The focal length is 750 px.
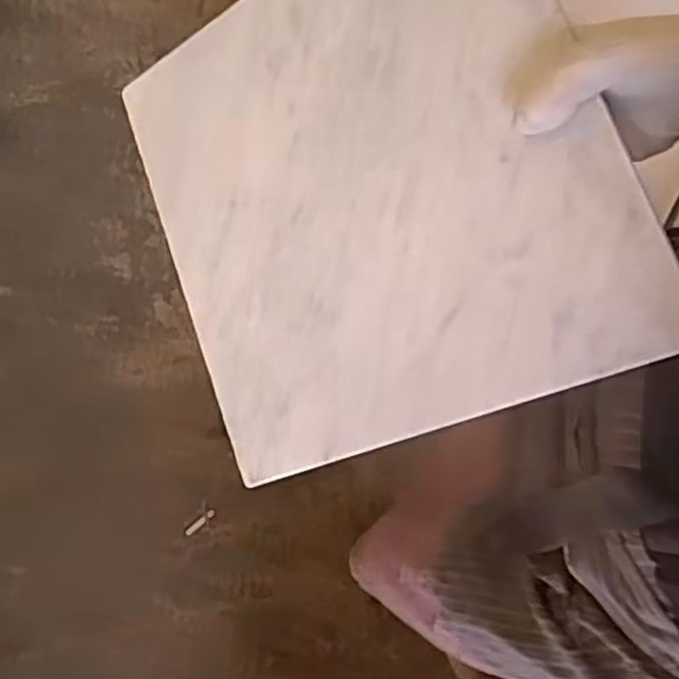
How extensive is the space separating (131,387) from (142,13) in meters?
0.744

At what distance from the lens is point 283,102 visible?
475 millimetres

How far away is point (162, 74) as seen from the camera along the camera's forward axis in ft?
1.718

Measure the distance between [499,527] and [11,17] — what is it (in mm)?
1385

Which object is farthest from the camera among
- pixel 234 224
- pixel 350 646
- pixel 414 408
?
pixel 350 646

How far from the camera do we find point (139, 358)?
135.1 cm

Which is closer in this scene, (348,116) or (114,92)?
(348,116)

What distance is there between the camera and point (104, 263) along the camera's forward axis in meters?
1.404

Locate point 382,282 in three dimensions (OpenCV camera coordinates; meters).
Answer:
(0.026, -0.036, 0.454)

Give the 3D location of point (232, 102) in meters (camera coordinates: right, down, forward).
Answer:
(-0.073, -0.162, 0.491)

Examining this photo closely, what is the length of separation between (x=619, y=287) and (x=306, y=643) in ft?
3.557

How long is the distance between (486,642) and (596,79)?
435mm

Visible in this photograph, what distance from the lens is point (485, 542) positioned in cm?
63.8

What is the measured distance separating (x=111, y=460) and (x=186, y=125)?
94.4 cm

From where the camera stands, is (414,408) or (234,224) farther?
(234,224)

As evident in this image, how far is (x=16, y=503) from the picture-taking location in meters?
1.319

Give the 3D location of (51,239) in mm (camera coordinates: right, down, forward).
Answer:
(-549, -193, 1402)

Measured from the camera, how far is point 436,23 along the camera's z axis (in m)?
0.418

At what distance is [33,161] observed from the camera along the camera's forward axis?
4.627 ft

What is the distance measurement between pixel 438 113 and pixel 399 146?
0.030 metres

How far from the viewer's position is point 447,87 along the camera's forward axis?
0.420 metres

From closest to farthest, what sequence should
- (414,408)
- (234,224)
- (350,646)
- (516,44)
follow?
(516,44), (414,408), (234,224), (350,646)

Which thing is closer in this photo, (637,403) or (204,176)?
(637,403)
